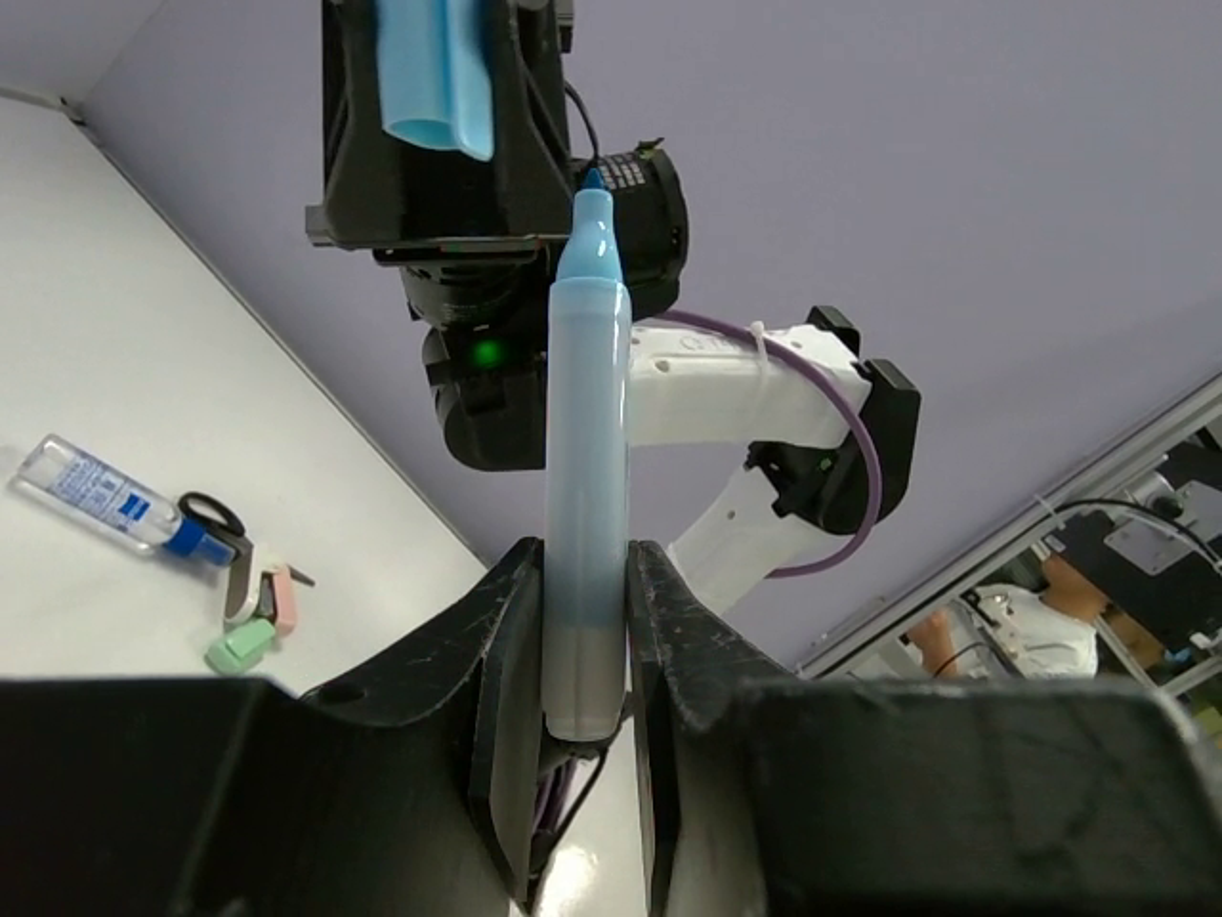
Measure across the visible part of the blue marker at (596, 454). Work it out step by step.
Real span: about 1.4 cm
Opposite edges: (547, 454), (627, 455)
Span in pixels = sqrt((627 - 547)^2 + (455 - 454)^2) = 80 px
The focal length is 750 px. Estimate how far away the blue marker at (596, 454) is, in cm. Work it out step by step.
Distance = focal length * real span / span in pixels = 750 * 1.4 / 80 = 13.1 cm
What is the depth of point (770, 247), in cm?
77.9
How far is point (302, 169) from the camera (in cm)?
81.1
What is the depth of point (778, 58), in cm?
73.0
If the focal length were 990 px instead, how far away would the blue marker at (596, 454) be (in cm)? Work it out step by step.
Distance = focal length * real span / span in pixels = 990 * 1.4 / 80 = 17.3 cm
